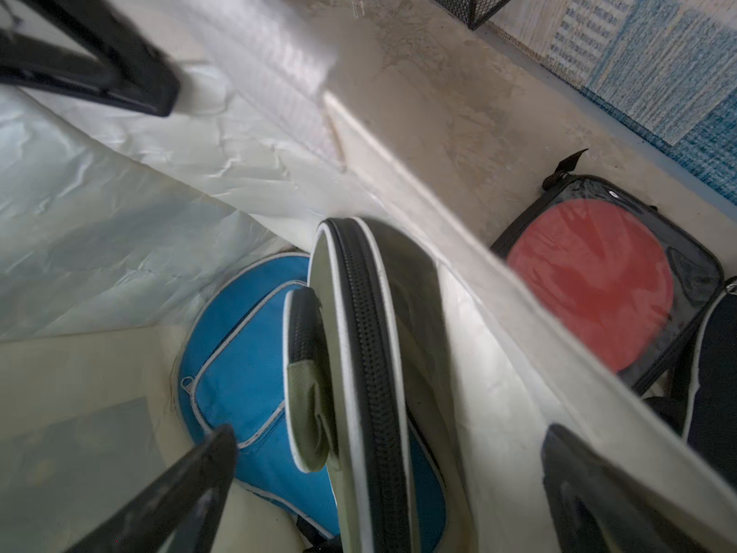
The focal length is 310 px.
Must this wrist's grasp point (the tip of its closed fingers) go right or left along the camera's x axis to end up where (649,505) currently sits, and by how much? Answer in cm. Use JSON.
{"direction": "right", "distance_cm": 5.1}

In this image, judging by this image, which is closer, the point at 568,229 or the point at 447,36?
the point at 568,229

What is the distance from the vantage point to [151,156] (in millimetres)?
140

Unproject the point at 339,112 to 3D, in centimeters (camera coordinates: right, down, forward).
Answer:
(-0.6, -3.2, 6.5)

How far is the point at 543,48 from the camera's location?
0.410m

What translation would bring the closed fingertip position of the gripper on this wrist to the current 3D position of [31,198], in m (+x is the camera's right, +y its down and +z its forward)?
(-0.173, -0.086, 0.069)

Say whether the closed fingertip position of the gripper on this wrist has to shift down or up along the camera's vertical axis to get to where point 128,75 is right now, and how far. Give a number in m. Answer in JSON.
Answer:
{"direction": "up", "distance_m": 0.101}

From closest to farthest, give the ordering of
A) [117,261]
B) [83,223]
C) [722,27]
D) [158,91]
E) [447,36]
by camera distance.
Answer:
[158,91] → [83,223] → [117,261] → [722,27] → [447,36]

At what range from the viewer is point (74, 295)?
9.32 inches

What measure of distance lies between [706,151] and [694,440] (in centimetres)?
30.4

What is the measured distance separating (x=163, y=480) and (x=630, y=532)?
0.098 m

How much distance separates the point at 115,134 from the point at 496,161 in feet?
1.191

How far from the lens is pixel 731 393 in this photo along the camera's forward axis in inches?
9.54

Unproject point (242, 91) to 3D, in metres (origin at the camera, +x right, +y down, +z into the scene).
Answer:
(-0.031, -0.043, 0.080)

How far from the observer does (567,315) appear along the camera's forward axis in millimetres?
286

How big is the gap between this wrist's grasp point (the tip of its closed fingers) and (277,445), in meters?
0.227

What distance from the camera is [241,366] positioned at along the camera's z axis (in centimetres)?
30.2

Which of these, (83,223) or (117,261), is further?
(117,261)

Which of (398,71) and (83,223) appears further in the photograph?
(398,71)

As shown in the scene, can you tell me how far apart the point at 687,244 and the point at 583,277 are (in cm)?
10.5

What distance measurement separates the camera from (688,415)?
245mm

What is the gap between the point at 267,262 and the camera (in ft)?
1.062

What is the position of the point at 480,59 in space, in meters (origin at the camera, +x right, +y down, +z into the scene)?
(0.158, -0.283, 0.422)

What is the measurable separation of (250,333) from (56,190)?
17.3cm

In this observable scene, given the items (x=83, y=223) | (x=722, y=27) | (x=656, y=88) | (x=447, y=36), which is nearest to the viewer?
(x=83, y=223)

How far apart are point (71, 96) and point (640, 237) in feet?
1.355

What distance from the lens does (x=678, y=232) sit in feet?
0.940
